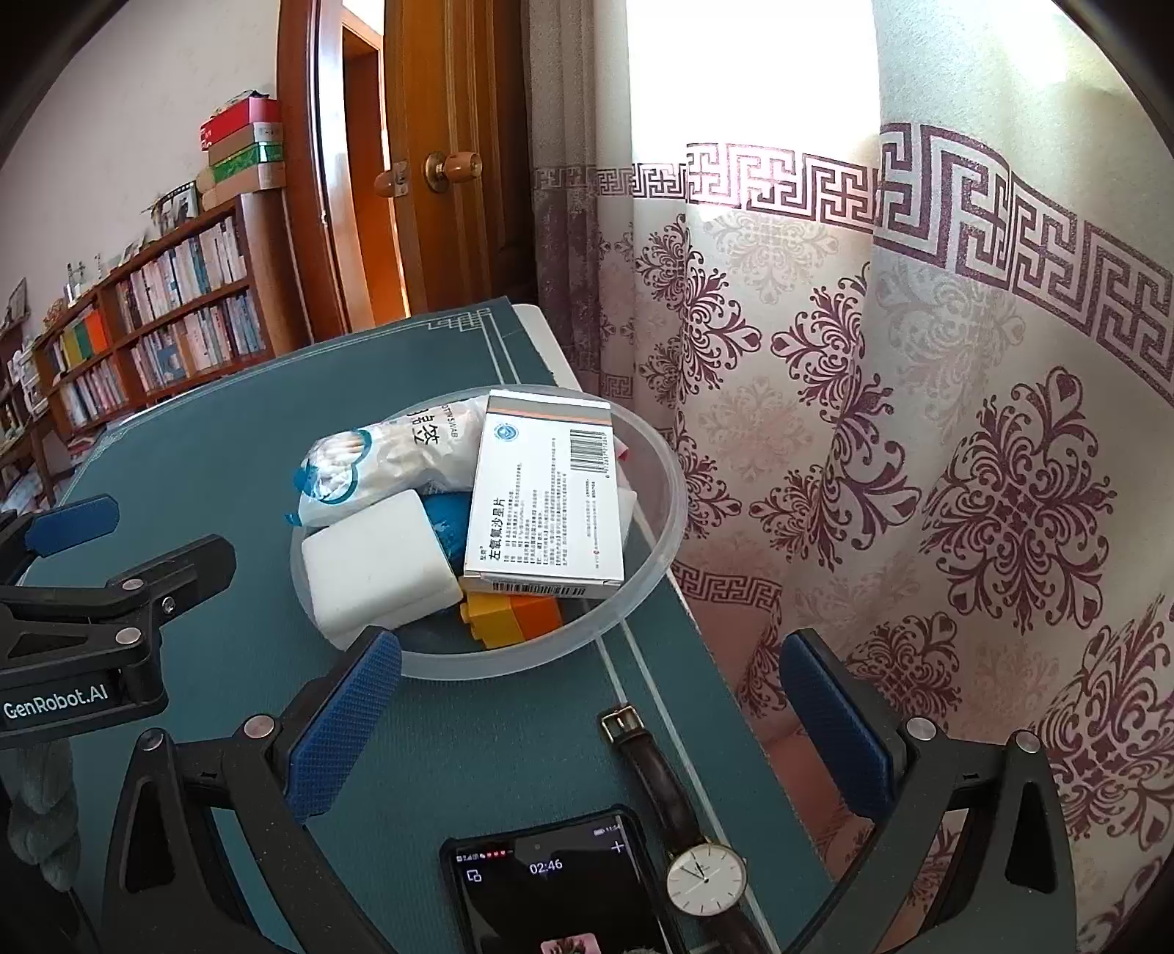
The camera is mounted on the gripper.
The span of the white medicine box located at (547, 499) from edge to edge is 64 millimetres.
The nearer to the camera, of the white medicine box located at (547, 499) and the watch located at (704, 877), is the watch.
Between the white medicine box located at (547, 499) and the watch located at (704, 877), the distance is 168 millimetres.
